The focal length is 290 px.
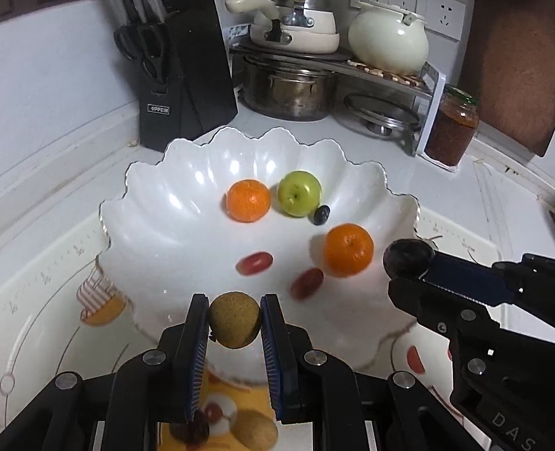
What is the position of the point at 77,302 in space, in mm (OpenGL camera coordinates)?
(-181, -71, -215)

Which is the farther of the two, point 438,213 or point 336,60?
point 336,60

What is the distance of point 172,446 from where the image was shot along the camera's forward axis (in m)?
0.150

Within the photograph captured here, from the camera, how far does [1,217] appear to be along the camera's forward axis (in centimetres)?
24.6

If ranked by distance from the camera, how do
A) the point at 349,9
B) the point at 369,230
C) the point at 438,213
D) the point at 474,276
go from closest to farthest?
the point at 474,276, the point at 369,230, the point at 438,213, the point at 349,9

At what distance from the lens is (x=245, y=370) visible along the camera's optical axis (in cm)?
14.7

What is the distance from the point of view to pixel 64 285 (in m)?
0.224

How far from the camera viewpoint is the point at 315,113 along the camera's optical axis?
53.7cm

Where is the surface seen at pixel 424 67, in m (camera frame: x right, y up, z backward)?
(0.317, 0.321, -0.490)

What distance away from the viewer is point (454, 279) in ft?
0.404

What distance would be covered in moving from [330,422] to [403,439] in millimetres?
19

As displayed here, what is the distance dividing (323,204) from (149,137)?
27.9cm

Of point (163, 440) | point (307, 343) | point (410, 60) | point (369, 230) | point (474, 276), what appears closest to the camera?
point (307, 343)

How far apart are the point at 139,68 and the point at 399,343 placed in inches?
17.33

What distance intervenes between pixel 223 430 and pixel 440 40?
2.427 ft

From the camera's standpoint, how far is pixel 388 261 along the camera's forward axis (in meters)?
0.144

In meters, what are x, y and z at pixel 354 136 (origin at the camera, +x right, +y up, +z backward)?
(0.152, 0.169, -0.532)

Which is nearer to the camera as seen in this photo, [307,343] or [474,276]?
[307,343]

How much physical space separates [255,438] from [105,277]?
0.152m

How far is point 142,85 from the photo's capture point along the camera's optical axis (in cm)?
35.9

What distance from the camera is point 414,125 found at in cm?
49.6

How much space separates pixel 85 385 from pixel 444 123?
23.06 inches

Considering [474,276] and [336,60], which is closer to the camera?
[474,276]
